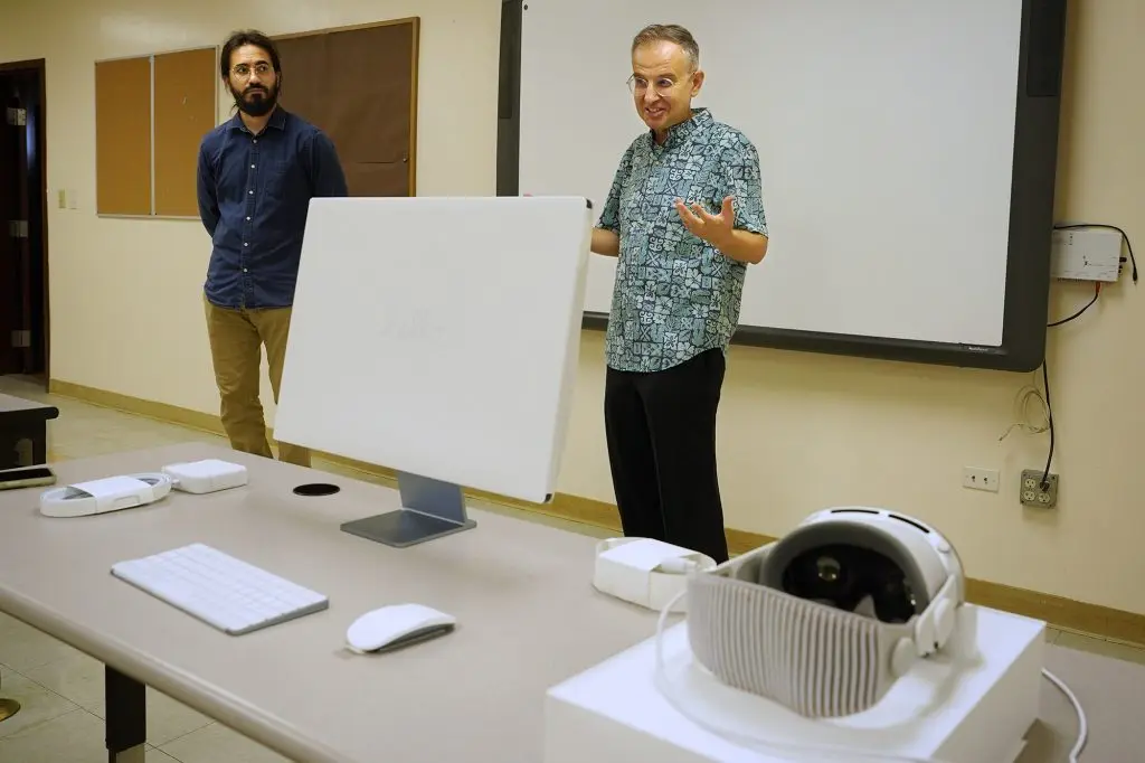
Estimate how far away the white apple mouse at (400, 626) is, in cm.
97.4
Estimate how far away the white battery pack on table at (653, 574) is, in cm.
110.9
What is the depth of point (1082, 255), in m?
2.574
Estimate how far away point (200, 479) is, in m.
1.541
